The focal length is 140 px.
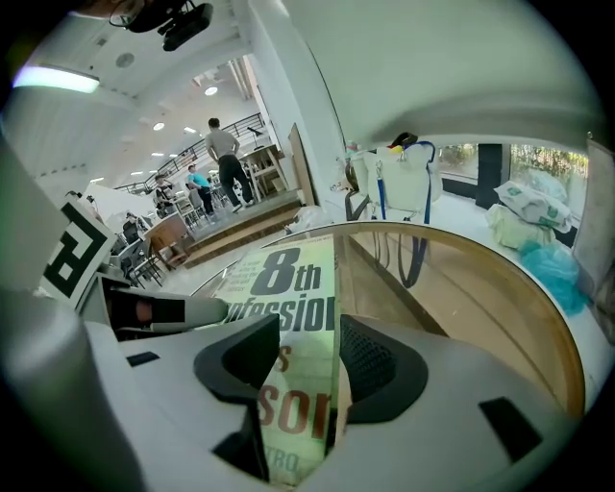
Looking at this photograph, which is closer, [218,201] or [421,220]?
[421,220]

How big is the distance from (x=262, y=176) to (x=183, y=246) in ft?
6.82

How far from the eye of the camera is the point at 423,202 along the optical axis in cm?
30.8

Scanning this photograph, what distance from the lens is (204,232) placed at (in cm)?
226.3

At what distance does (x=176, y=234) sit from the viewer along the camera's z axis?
1855 millimetres

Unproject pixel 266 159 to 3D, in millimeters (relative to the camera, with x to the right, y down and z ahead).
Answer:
(-633, -1397, 2162)

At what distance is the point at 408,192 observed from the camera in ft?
1.11

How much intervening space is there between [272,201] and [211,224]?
1366 millimetres

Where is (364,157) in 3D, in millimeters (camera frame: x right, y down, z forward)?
(201, -291, 426)

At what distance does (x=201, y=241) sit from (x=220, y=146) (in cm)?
146.9

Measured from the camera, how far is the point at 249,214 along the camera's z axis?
2.10 meters

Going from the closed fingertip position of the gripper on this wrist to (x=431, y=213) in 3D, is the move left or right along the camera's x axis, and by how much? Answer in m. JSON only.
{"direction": "right", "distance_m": 0.358}

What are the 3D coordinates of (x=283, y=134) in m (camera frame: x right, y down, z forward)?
(-0.306, -1.599, 1.814)

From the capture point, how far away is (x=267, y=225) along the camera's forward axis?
174.2 centimetres

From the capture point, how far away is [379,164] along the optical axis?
383 mm

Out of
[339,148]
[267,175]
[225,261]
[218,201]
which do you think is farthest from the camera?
[218,201]

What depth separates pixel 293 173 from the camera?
82.25 inches

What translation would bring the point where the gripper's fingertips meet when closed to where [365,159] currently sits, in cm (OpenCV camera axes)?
(21.3, -33.6, 32.4)

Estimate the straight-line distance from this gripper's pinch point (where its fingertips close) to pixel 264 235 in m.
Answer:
1.70

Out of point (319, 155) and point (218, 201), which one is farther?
point (218, 201)

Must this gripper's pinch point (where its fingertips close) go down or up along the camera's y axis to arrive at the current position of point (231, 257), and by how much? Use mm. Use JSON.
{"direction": "down", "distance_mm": 111}

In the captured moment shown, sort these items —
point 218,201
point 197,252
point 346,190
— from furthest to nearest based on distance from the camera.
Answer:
1. point 218,201
2. point 197,252
3. point 346,190

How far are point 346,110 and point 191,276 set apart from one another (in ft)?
7.33

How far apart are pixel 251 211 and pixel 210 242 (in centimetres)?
78.2

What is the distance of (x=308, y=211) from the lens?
86.7 centimetres

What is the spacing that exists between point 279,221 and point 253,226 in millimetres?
444

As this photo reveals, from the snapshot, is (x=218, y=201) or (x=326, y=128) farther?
(x=218, y=201)
